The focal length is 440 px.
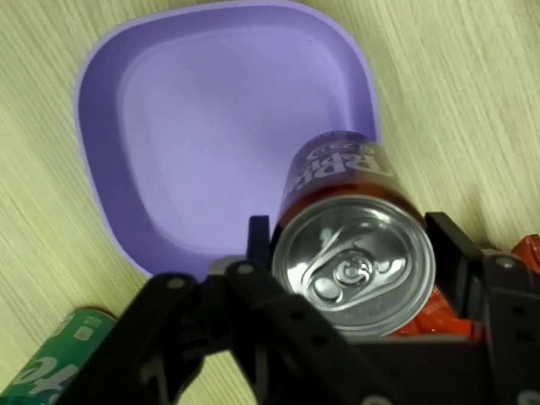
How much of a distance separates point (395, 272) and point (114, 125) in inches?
8.68

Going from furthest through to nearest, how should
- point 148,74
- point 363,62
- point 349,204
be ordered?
point 148,74, point 363,62, point 349,204

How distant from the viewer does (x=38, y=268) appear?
0.355m

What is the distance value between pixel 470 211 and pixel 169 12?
230 mm

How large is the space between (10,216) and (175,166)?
0.141m

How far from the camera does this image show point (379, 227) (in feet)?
0.474

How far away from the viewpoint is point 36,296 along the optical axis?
0.367 meters

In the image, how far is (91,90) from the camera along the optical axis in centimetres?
27.1

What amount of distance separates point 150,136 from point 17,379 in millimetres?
182

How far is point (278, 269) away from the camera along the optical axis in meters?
0.151

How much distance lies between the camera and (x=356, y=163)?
0.553 ft

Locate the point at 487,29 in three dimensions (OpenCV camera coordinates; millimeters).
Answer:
(127, -101, 258)

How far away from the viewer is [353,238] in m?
0.146

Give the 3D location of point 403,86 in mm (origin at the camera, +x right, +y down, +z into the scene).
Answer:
(83, -72, 275)

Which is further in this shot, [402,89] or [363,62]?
[402,89]

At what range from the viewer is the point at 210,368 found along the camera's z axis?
381mm

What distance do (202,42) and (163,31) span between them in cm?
2.4

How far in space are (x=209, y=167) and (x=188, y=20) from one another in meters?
0.096

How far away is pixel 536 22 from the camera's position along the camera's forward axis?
0.834ft

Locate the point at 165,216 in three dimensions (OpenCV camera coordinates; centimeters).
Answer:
(-7.6, 1.0, 32.3)

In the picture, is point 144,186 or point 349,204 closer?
point 349,204

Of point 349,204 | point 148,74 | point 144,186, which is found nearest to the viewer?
point 349,204

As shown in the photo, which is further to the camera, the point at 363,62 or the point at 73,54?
the point at 73,54
